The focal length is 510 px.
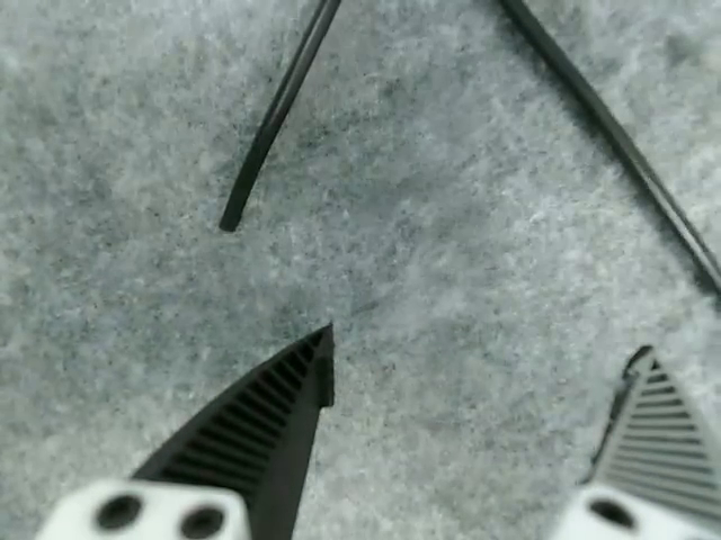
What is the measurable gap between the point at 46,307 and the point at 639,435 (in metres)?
0.161

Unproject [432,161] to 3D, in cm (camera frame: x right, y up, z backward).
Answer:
(1.9, 2.9, -13.7)

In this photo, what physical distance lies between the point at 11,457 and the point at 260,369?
4.64 inches

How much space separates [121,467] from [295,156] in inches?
4.46

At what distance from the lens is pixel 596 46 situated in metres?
0.128

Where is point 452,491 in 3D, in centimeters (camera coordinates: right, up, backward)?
(2.8, -6.7, -15.4)

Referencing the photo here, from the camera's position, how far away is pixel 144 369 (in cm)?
15.6

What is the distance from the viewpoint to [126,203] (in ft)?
0.490

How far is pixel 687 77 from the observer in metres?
0.126

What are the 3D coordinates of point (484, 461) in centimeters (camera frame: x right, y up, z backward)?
(3.7, -5.7, -15.1)

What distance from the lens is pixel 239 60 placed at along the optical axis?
139mm

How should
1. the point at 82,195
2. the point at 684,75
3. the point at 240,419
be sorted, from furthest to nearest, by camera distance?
the point at 82,195 → the point at 684,75 → the point at 240,419

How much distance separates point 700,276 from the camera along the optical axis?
0.444 ft

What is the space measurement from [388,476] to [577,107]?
0.117 meters

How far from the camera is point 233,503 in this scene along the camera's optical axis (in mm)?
72

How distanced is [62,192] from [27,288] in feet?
0.107

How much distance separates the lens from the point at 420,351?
0.481 feet

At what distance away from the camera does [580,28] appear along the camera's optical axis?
128 mm

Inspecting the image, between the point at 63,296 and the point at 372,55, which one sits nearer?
the point at 372,55

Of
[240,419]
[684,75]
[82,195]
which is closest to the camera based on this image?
[240,419]

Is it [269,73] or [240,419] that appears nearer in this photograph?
[240,419]

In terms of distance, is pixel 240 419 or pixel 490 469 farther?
pixel 490 469

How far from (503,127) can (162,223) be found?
99 mm
